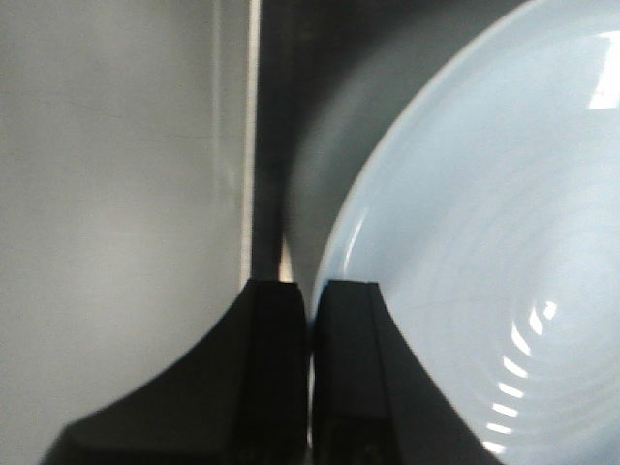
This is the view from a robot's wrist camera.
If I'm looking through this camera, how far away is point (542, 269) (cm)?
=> approx. 14.8 centimetres
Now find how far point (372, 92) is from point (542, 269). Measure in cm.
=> approx. 7.8 centimetres
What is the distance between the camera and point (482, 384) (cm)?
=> approx. 15.0 centimetres
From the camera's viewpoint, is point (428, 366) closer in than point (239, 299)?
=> no
